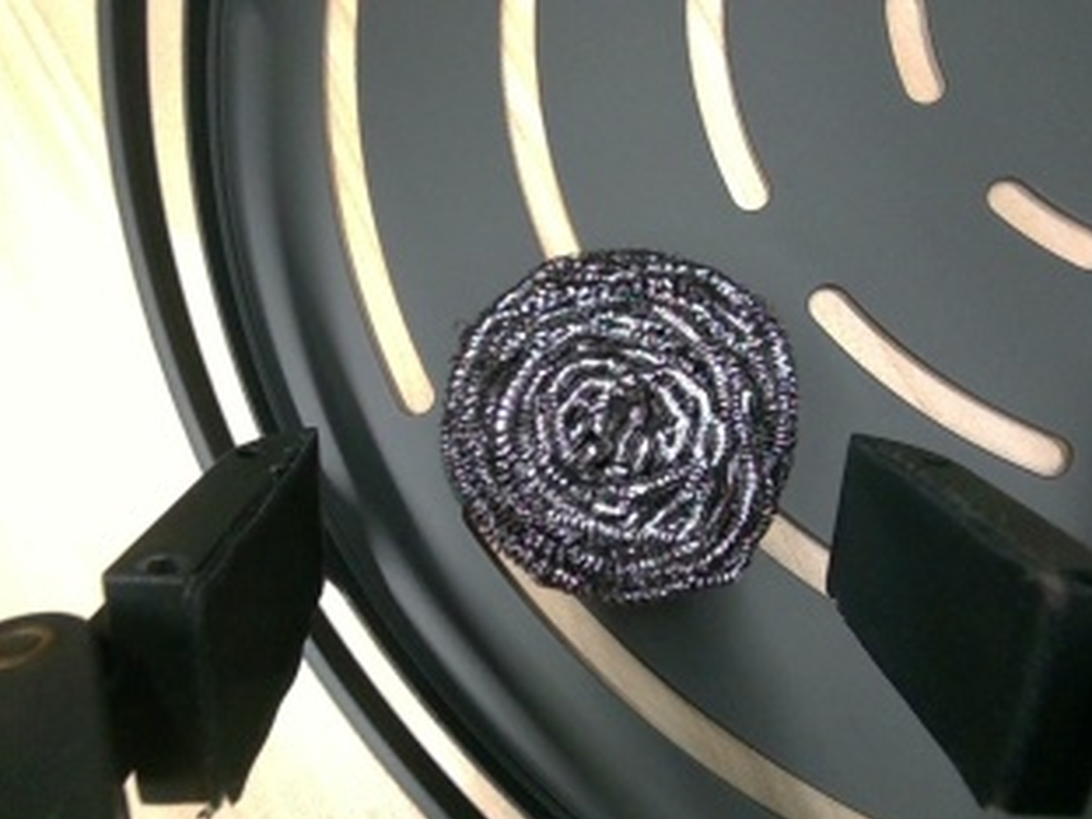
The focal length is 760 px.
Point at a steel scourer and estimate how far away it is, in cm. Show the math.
Position in the image: (617, 449)
Edge pixels: (450, 386), (788, 461)
Apparent span = sqrt((788 - 450)^2 + (461 - 386)^2) = 346 px
Real span ≈ 5.4 cm
Depth = focal length * real span / apparent span = 760 * 5.4 / 346 = 11.9 cm
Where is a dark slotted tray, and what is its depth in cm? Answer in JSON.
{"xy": [988, 106], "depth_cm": 15.2}
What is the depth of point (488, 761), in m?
0.153
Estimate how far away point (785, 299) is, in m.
0.154
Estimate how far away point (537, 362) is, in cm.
12.0
